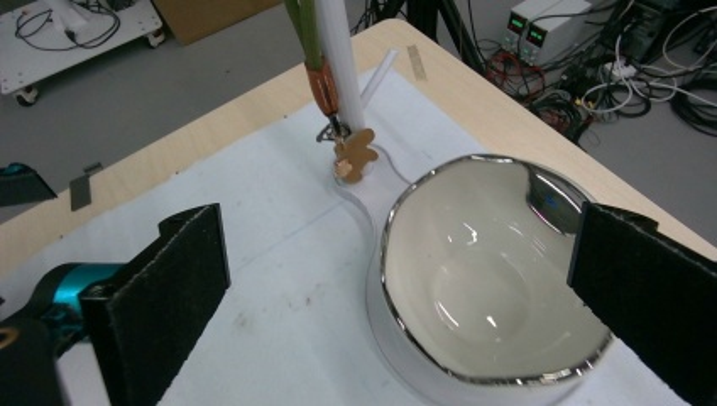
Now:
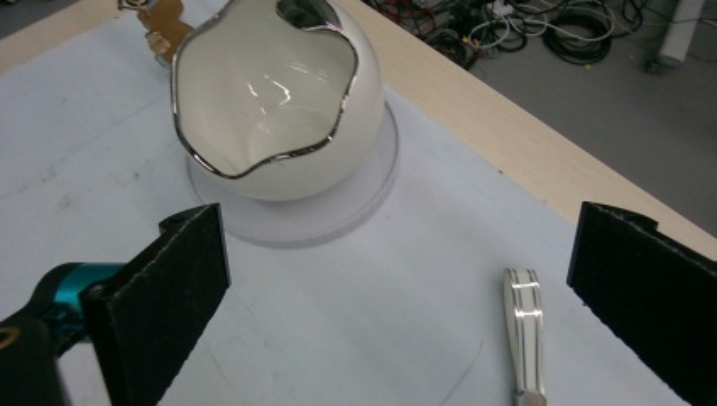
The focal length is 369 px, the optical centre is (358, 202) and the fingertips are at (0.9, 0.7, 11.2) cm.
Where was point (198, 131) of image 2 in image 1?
[393, 279]
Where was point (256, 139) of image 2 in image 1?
[440, 285]
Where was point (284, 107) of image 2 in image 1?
[469, 249]
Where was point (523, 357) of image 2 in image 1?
out of view
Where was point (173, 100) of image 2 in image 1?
[382, 251]
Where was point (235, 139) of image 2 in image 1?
[419, 283]
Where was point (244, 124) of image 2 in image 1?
[427, 266]
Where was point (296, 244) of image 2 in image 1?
out of view
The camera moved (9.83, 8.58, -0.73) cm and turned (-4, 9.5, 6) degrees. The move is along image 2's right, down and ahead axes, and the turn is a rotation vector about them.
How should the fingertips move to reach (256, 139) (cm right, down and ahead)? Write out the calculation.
Same point in image 1: (440, 285)
Lens distortion: small
Corrected for the turn = (440, 285) rotated by (4, -9.5, -6) degrees = (384, 251)
Parallax in x = 384 - 256 = 128 px
Pixels from centre = 384 - 358 = 26 px
Depth = (focal length × move right - pixels from centre × move ahead) / parallax = (369 × 9.83 - 26 × (-0.73)) / 128 = (3627.27 - (-18.98)) / 128 = 3646.25 / 128 = 28.5 cm
Right of the camera = (x - centre x) × depth / focal length = (256 - 358) × 28.5 / 369 = -7.9 cm
Down from the camera = (y - centre y) × depth / focal length = (139 - 202) × 28.5 / 369 = -4.9 cm
Offset = (right, down, depth) - fingertips = (-7.9, -4.9, 28.5) - (0.9, 0.7, 11.2) = (-8.8, -5.6, 17.3) cm
Between the fingers? no
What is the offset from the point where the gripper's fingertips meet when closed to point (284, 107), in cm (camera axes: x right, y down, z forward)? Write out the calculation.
Same point in image 1: (469, 249)
Lens distortion: small
Corrected for the turn = (469, 249) rotated by (4, -9.5, -6) degrees = (407, 214)
Parallax in x = 407 - 284 = 123 px
Pixels from centre = 407 - 358 = 49 px
Depth = (focal length × move right - pixels from centre × move ahead) / parallax = (369 × 9.83 - 49 × (-0.73)) / 123 = (3627.27 - (-35.77)) / 123 = 3663.04 / 123 = 29.8 cm
Right of the camera = (x - centre x) × depth / focal length = (284 - 358) × 29.8 / 369 = -6.0 cm
Down from the camera = (y - centre y) × depth / focal length = (107 - 202) × 29.8 / 369 = -7.7 cm
Offset = (right, down, depth) - fingertips = (-6.0, -7.7, 29.8) - (0.9, 0.7, 11.2) = (-6.9, -8.4, 18.6) cm
Between the fingers? no
